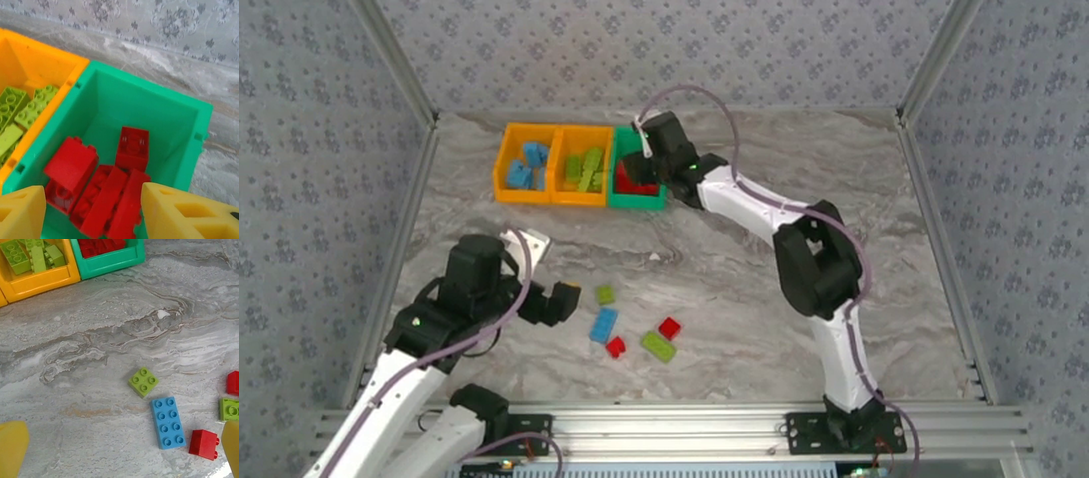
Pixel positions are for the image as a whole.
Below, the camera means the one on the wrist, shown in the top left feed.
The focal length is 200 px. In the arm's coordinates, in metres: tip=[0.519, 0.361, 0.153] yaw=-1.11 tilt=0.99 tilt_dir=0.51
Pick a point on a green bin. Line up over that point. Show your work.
Green bin: at (150, 99)
Going straight down, the gripper lands at: (100, 213)
Error right in the picture ≈ 0.052 m
Error up in the picture ≈ 0.094 m
Picture right, in the arm's axes = (cos(yaw), sin(yaw)) = (cos(-1.11), sin(-1.11)) = (0.445, -0.896)
Picture up, in the arm's axes = (-sin(yaw), cos(yaw)) = (0.896, 0.445)
Move = error right · picture right + error up · picture up = 0.052 · (0.445, -0.896) + 0.094 · (0.896, 0.445) = (0.107, -0.005) m
Goal = tip + move = (0.519, 0.361) + (0.107, -0.005) = (0.626, 0.356) m
Distance to move = √(0.107² + (-0.005)²) = 0.107 m
Lined up before moving (within 0.02 m)? 0.107 ≥ 0.02, so no
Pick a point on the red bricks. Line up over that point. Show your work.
Red bricks: at (132, 144)
Going straight down, the gripper lands at: (100, 213)
Error right in the picture ≈ 0.036 m
Error up in the picture ≈ 0.065 m
Picture right, in the arm's axes = (cos(yaw), sin(yaw)) = (cos(-1.11), sin(-1.11)) = (0.445, -0.896)
Picture up, in the arm's axes = (-sin(yaw), cos(yaw)) = (0.896, 0.445)
Move = error right · picture right + error up · picture up = 0.036 · (0.445, -0.896) + 0.065 · (0.896, 0.445) = (0.074, -0.003) m
Goal = tip + move = (0.519, 0.361) + (0.074, -0.003) = (0.593, 0.358) m
Distance to move = √(0.074² + (-0.003)²) = 0.074 m
Lined up before moving (within 0.02 m)? 0.074 ≥ 0.02, so no
